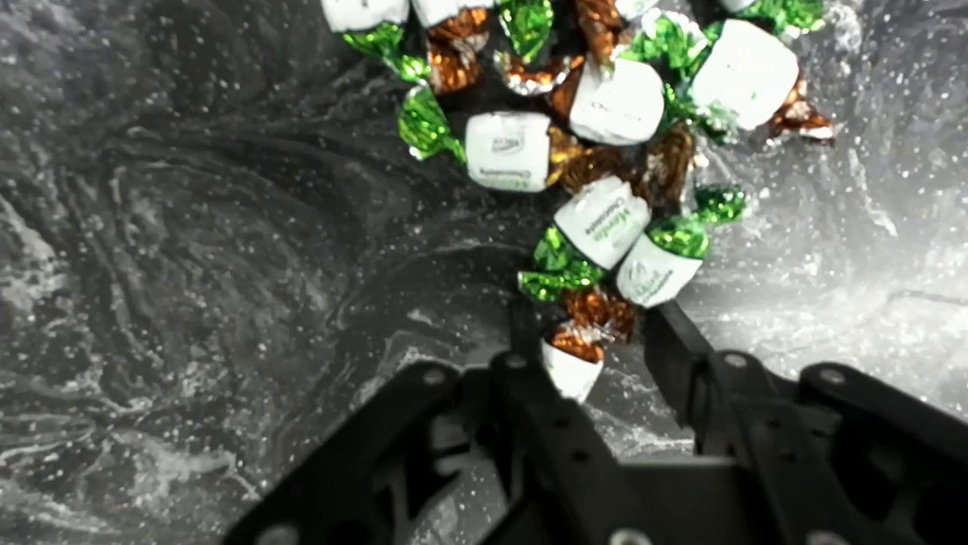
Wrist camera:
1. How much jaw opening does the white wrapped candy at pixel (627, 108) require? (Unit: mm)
22 mm.
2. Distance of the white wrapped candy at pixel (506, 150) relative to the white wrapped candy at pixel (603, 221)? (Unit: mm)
31 mm.
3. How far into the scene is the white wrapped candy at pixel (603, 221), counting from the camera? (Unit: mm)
144 mm.
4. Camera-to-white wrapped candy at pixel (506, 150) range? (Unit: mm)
138 mm.
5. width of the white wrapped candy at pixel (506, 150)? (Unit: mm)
21 mm.
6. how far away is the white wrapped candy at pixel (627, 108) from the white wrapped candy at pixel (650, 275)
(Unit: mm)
44 mm.
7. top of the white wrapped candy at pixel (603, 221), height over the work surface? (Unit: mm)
18 mm.
